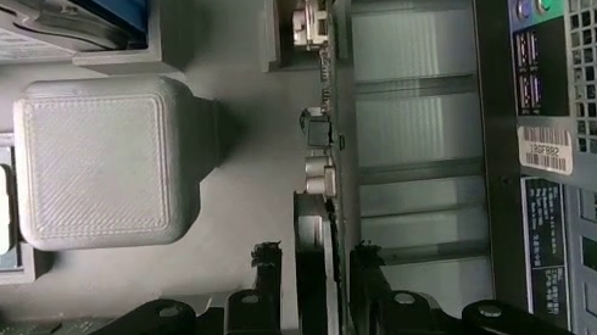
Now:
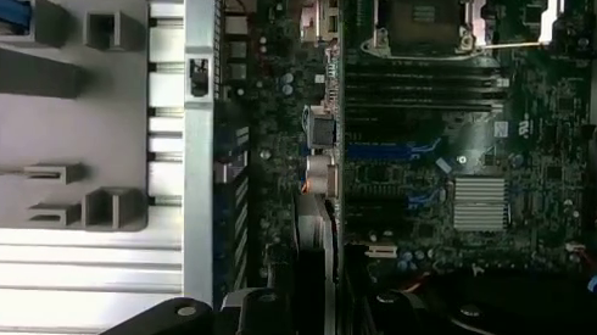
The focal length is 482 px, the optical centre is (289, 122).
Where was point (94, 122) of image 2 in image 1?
[260, 207]
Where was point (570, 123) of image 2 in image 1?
out of view
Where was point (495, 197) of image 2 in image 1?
out of view
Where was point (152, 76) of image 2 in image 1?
[363, 110]
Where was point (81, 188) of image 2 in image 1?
hidden
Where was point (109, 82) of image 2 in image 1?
[283, 129]
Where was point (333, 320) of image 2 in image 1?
moved
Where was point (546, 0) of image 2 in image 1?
out of view
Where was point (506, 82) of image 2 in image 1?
out of view
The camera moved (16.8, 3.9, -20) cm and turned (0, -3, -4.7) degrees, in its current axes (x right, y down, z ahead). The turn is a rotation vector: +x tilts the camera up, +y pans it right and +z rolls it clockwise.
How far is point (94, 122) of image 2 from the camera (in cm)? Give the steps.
Match in image 1: (260, 207)
Lens distortion: small
Without the rotation = (260, 207) rotated by (0, 3, 4.7) degrees = (278, 205)
Shift in x = 278 - 94 = 184 px
Pixels from centre = 278 - 289 = -11 px
Depth = (focal length × move right - pixels from centre × move ahead) / shift = (482 × 16.8 - (-11) × (-20)) / 184 = (8097.6 - 220) / 184 = 7877.6 / 184 = 42.8 cm
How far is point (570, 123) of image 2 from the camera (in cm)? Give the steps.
Match in image 1: out of view, so can't triangulate
Estimated depth ≈ 40.1 cm
